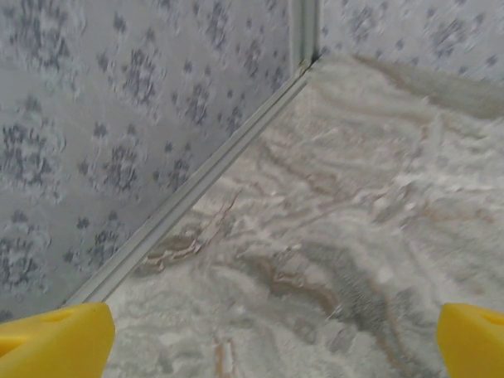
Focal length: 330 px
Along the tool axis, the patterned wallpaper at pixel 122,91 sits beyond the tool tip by 0.222 metres.
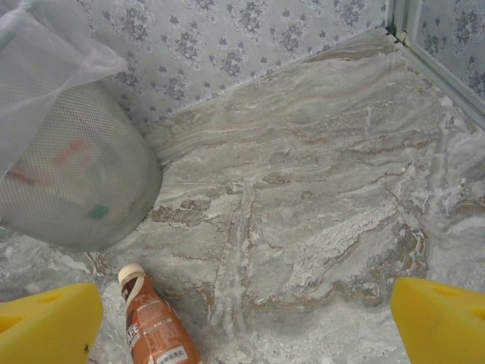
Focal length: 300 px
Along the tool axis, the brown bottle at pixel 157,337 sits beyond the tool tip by 0.131 metres.
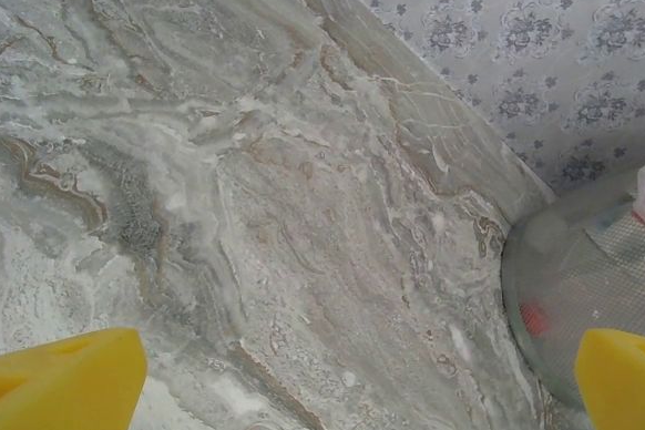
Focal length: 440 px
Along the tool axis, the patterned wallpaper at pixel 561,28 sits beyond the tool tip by 0.393 metres.
